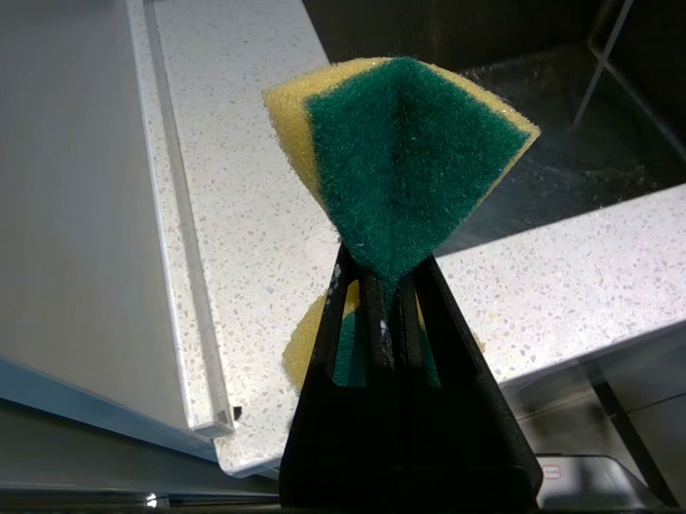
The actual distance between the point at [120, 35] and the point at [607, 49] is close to 74 cm.
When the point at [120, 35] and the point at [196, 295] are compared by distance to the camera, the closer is the point at [196, 295].
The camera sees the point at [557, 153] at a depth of 70 cm.
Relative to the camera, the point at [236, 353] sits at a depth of 32 cm.
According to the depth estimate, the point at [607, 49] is 76 cm from the camera.
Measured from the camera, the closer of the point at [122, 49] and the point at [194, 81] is the point at [122, 49].
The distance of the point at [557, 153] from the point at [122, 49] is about 59 cm.
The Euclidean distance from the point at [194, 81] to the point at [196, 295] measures 26 cm.
